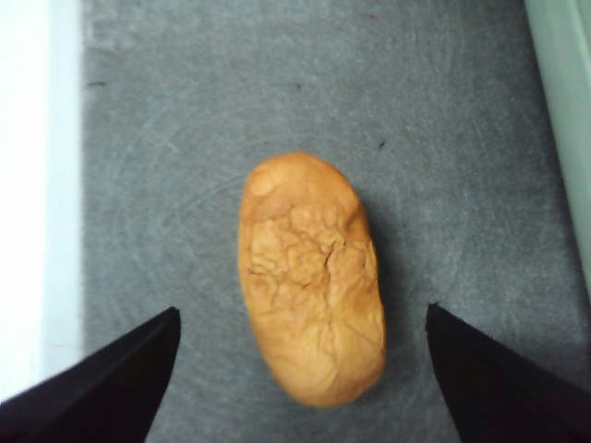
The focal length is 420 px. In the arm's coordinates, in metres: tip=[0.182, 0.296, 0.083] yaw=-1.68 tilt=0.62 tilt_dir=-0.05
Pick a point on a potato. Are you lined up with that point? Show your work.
Potato: pixel (308, 278)
Where the gripper would land, going straight down: (307, 320)
Error right in the image ≈ 0.000 m
Error up in the image ≈ 0.014 m
Image right, in the arm's axes = (cos(yaw), sin(yaw)) = (cos(-1.68), sin(-1.68)) = (-0.109, -0.994)
Image up, in the arm's axes = (-sin(yaw), cos(yaw)) = (0.994, -0.109)
Move = error right * image right + error up * image up = 0.000 * (-0.109, -0.994) + 0.014 * (0.994, -0.109) = (0.014, -0.002) m
New position = tip + move = (0.182, 0.296) + (0.014, -0.002) = (0.196, 0.294) m
Distance to move = sqrt(0.014^2 + (-0.002)^2) = 0.014 m
Lined up (within 0.02 m)? 0.014 < 0.02, so yes
